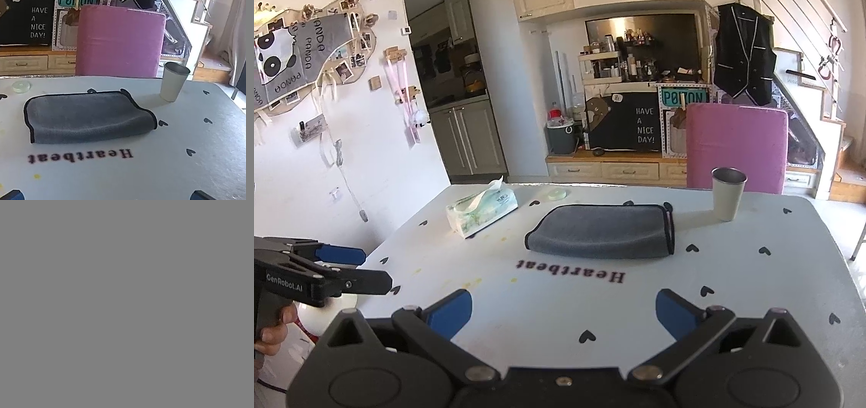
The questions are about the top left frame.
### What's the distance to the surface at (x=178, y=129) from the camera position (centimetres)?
I'd say 64.2cm.

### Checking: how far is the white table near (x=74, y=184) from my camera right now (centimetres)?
The white table near (x=74, y=184) sits about 42.8cm away.

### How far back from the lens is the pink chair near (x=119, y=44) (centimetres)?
It's about 205.1cm away.

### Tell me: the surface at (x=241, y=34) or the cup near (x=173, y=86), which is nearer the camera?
I'd say the cup near (x=173, y=86).

